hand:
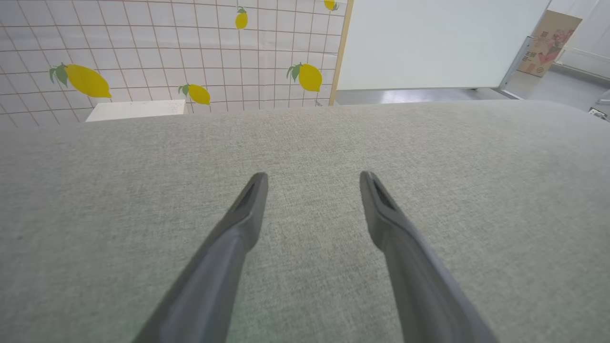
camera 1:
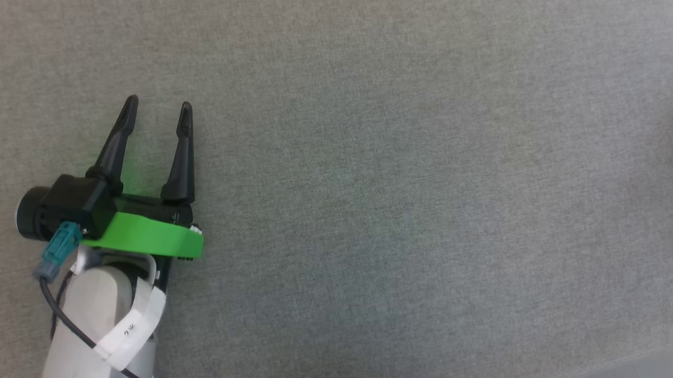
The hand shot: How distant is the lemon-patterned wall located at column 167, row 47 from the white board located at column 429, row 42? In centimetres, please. 100.3 cm
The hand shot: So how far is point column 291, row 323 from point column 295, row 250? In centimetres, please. 3.0 cm
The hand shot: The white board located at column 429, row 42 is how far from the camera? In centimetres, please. 98.8 cm
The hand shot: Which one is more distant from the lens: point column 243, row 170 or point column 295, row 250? point column 243, row 170
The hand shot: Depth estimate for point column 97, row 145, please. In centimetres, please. 15.9 cm
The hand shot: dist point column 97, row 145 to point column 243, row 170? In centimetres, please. 10.8 cm
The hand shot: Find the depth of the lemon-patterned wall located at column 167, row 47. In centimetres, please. 56.2 cm
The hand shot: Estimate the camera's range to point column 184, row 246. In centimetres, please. 10.4 cm
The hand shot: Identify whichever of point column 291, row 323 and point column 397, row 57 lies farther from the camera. point column 397, row 57
